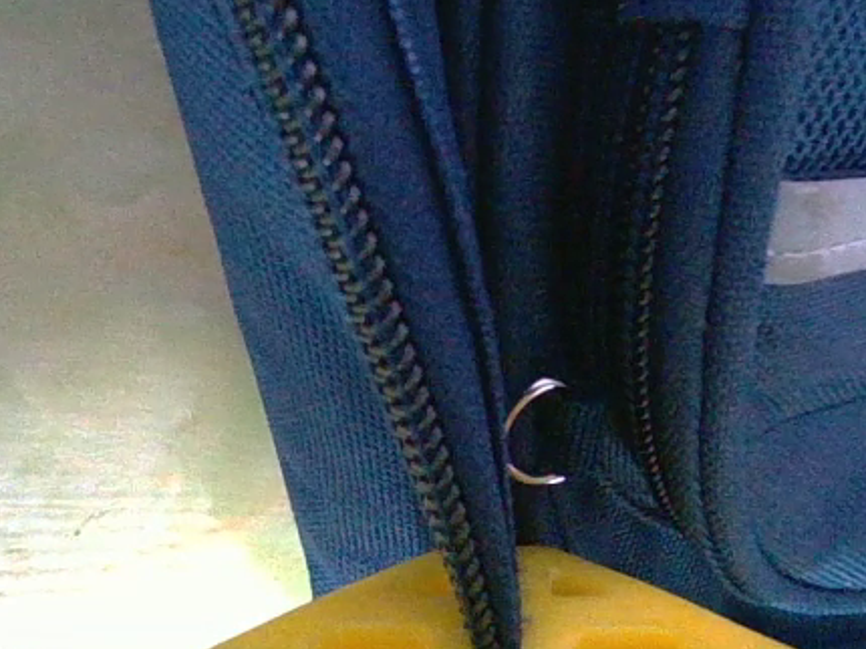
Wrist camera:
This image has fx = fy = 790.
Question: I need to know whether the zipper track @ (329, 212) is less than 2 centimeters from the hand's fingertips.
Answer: no

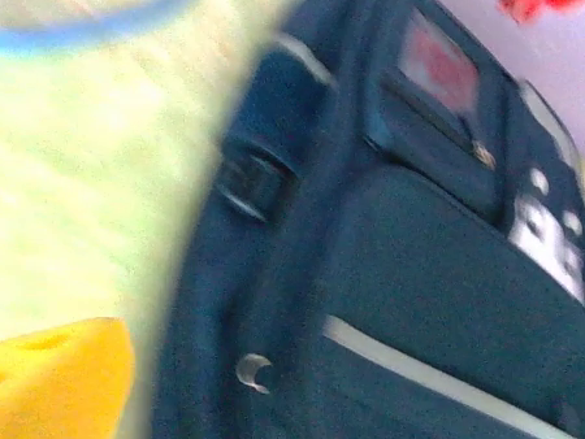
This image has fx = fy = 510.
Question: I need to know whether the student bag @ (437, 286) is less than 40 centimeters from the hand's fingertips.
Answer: yes

